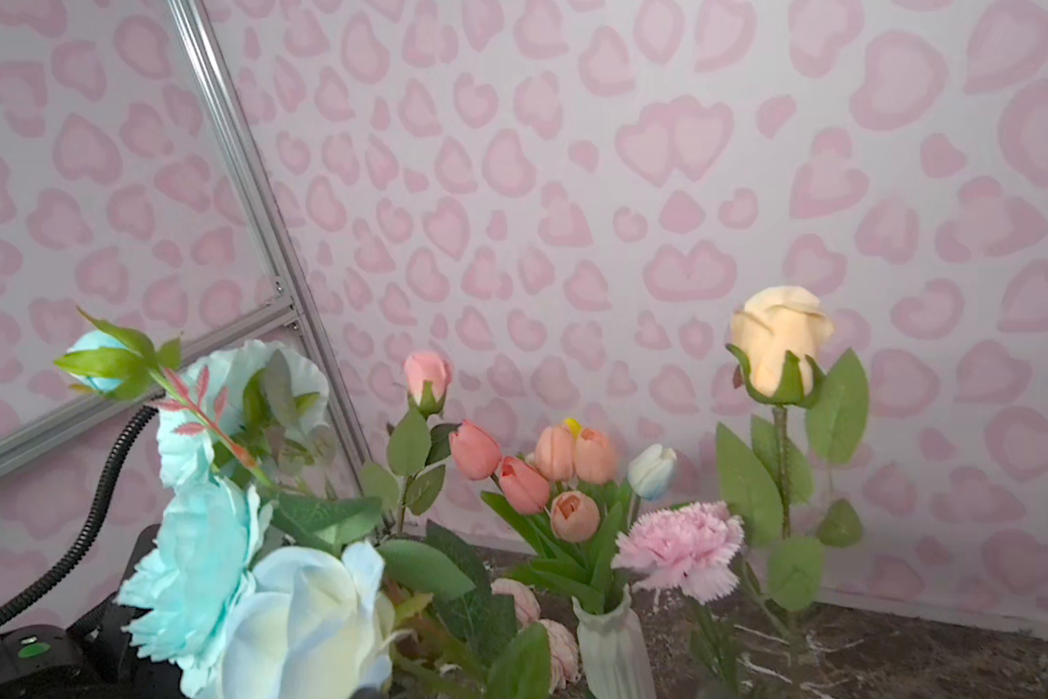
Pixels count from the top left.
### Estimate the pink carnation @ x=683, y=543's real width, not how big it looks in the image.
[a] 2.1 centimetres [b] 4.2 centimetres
b

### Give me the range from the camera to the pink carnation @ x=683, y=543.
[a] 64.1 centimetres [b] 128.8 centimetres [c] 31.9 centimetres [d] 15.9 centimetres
c

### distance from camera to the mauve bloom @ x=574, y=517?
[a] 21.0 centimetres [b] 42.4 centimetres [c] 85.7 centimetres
b

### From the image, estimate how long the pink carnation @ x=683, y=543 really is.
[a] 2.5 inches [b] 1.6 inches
a

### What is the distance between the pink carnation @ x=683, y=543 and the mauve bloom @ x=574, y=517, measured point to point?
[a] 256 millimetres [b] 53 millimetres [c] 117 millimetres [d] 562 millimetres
c

